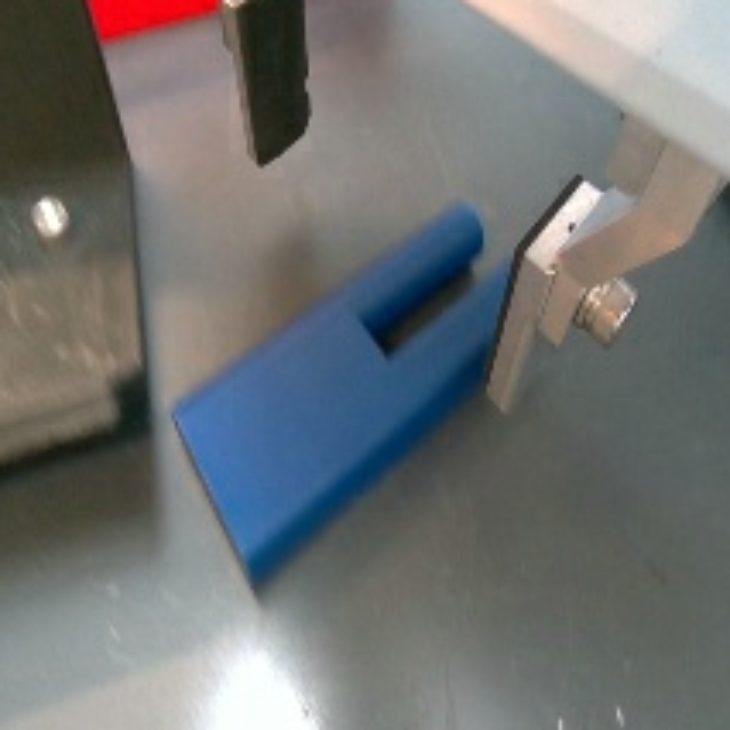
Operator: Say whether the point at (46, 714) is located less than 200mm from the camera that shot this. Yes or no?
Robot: yes
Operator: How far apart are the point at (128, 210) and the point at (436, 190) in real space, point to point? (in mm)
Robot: 105mm
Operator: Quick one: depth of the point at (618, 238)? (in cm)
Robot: 9.7cm
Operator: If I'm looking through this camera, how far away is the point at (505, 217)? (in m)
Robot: 0.187m
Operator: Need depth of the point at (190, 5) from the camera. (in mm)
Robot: 228mm
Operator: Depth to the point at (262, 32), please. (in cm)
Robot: 13.6cm
